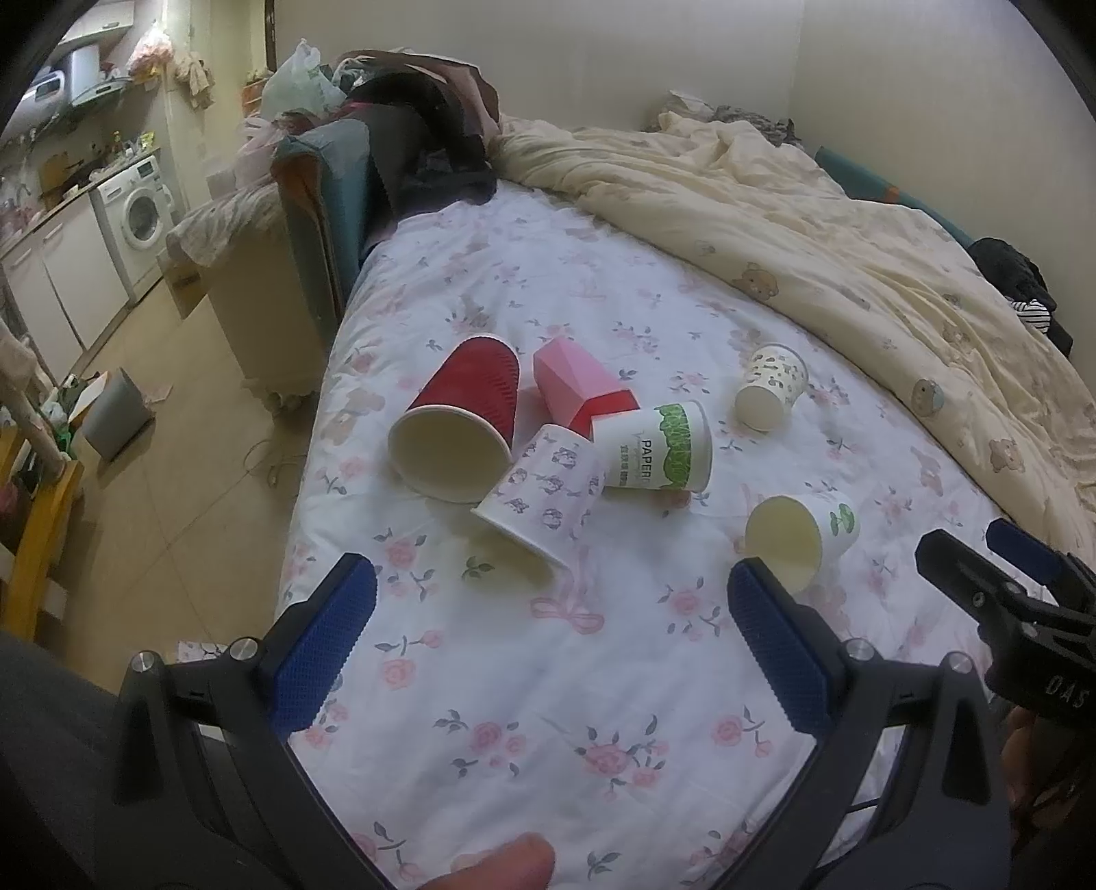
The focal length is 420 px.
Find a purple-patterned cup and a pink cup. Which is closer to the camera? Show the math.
Purple-patterned cup: at (540, 496), depth ~ 23.5 cm
Pink cup: at (575, 390), depth ~ 30.9 cm
Comparison: 23.5 < 30.9
Closer: purple-patterned cup
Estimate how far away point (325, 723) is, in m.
0.17
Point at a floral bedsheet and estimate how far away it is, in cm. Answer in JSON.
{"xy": [548, 684], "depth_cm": 21.7}
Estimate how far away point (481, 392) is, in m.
0.28
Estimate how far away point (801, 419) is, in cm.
39.8
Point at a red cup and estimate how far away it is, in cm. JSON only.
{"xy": [459, 422], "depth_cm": 25.5}
